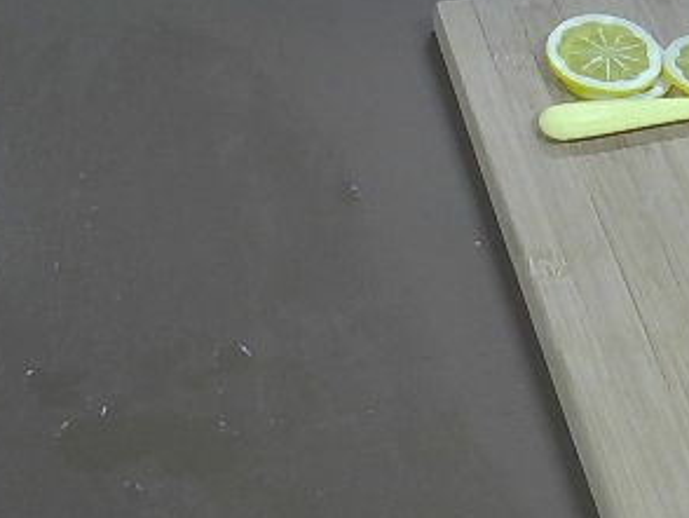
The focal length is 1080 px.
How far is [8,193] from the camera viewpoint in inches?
20.77

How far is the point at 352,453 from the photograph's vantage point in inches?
17.23

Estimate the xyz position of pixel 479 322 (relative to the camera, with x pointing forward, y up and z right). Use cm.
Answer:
(47.8, -2.8, 6.0)

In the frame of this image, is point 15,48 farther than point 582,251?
Yes

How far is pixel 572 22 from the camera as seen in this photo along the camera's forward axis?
1.851ft

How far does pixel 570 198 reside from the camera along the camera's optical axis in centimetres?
50.1

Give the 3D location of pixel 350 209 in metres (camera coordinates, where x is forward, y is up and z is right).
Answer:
(0.519, 0.023, 0.003)

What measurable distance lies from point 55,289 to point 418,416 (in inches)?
6.79

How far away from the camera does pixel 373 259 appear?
50.0 centimetres

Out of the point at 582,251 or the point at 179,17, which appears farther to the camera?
the point at 179,17

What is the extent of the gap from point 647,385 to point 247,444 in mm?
166

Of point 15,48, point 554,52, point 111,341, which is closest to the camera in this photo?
point 111,341

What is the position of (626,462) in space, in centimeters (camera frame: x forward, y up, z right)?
(41.6, -8.0, 11.1)

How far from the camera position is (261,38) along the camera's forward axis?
595 mm

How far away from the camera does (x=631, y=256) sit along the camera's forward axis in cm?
48.0

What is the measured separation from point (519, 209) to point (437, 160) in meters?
0.059

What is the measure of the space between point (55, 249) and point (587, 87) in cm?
26.6

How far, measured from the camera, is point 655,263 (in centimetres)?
47.7

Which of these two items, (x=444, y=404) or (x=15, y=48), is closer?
(x=444, y=404)

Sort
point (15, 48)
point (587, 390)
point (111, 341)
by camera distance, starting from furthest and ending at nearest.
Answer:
point (15, 48), point (111, 341), point (587, 390)

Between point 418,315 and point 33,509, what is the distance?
0.584 ft

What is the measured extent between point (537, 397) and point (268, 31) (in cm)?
26.3

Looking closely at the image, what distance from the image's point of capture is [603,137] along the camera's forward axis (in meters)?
0.524
